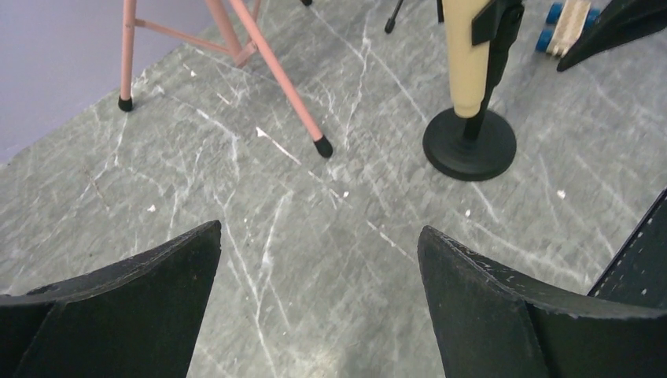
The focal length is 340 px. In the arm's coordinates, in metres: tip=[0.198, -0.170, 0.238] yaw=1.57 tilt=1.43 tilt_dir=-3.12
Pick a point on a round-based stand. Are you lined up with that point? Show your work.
Round-based stand: pixel (471, 161)
Spot straight below the gripper: (357, 324)
Offset right in the image ≈ 0.141 m
Offset up in the image ≈ 0.176 m
Image right, in the arm's axes = (cos(yaw), sin(yaw)) = (cos(1.57), sin(1.57)) = (0.001, 1.000)
Image up, in the arm's axes = (-sin(yaw), cos(yaw)) = (-1.000, 0.001)
Move = offset right × image right + offset up × image up = 0.141 × (0.001, 1.000) + 0.176 × (-1.000, 0.001) = (-0.176, 0.141) m
Goal = tip + move = (0.198, -0.170) + (-0.176, 0.141) = (0.022, -0.029) m
Length of the move = √((-0.176)² + 0.141²) = 0.226 m
Lined up (within 0.02 m)? 0.226 ≥ 0.02, so no
